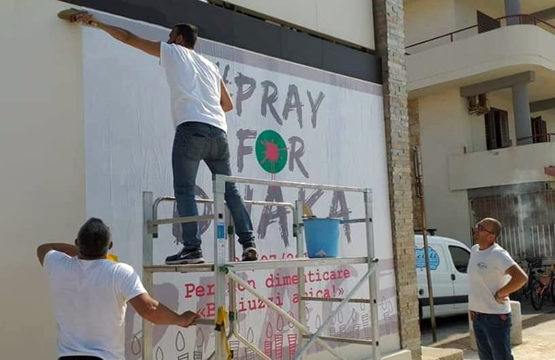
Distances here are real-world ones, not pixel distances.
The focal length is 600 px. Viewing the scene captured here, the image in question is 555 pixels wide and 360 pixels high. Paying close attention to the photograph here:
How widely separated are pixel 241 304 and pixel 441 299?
6.68 metres

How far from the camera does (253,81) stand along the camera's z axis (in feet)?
21.7

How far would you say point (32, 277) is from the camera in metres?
4.61

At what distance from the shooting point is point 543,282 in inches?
577

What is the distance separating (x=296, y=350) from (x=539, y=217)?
1159 cm

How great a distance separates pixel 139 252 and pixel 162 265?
1121mm

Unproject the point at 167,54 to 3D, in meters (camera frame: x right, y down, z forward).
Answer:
(-0.77, -0.89, 4.21)

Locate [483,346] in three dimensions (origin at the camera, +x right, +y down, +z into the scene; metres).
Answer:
(2.04, 1.65, 5.90)

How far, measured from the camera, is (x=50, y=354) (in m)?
4.64

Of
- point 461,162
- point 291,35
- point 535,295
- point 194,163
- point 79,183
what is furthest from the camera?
point 461,162

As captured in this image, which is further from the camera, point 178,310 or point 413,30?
point 413,30

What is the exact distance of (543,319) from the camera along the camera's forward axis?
12.8 metres

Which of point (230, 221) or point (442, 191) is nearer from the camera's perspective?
point (230, 221)

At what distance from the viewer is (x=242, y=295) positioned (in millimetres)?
6145

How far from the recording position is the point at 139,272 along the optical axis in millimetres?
5262

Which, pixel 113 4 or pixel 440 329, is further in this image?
pixel 440 329

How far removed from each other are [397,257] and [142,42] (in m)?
5.01

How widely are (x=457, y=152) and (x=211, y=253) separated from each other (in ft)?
41.5

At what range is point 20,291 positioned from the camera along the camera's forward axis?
453cm

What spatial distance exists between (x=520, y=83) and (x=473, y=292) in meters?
12.3

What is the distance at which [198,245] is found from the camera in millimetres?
4211

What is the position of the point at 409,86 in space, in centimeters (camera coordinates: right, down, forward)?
(383, -272, 1744)

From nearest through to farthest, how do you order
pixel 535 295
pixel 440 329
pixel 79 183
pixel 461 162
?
pixel 79 183 → pixel 440 329 → pixel 535 295 → pixel 461 162
